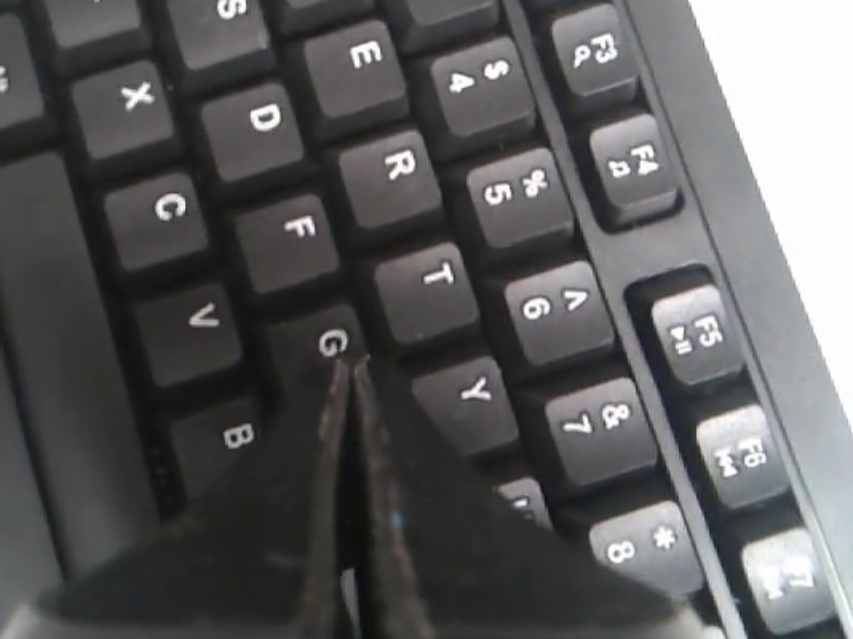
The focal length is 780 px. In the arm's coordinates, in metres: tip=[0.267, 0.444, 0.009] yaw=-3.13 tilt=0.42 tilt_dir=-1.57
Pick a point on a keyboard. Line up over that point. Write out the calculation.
Keyboard: pixel (194, 142)
Where the gripper would land: (350, 454)
Gap right in the picture ≈ -0.027 m
Gap up in the picture ≈ 0.049 m
Picture right, in the arm's axes = (cos(yaw), sin(yaw)) = (cos(-3.13), sin(-3.13)) = (-1.000, -0.012)
Picture up, in the arm's axes = (-sin(yaw), cos(yaw)) = (0.012, -1.000)
Move = gap right × picture right + gap up × picture up = -0.027 × (-1.000, -0.012) + 0.049 × (0.012, -1.000) = (0.028, -0.049) m
New position = tip + move = (0.267, 0.444) + (0.028, -0.049) = (0.295, 0.395) m
Distance to move = √(0.028² + (-0.049)²) = 0.056 m
Lined up before the move (within 0.02 m)? 0.056 ≥ 0.02, so no
